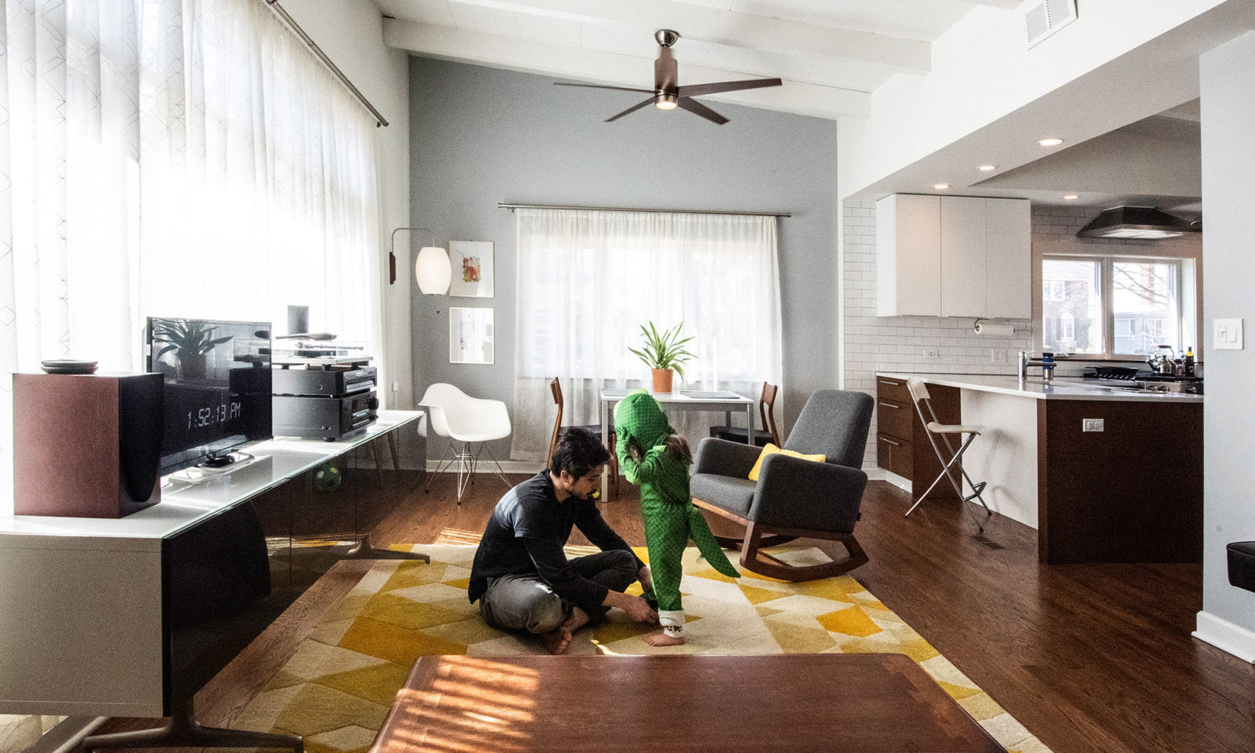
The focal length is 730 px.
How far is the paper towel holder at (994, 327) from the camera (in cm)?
620.3
